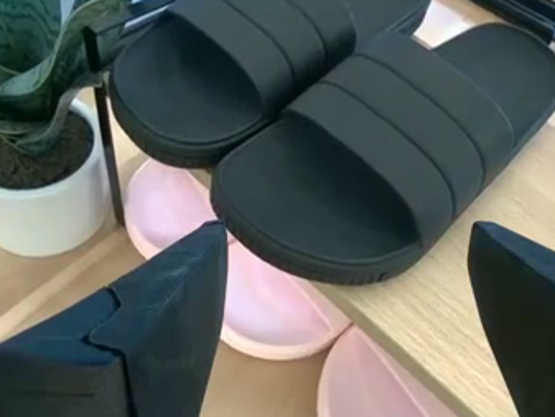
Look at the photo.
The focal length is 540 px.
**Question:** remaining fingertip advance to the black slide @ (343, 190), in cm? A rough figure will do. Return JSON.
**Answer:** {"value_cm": 13}

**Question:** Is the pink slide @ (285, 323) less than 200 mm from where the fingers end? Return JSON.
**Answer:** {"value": false}

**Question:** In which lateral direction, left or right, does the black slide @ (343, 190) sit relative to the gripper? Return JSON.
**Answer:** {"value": "right"}

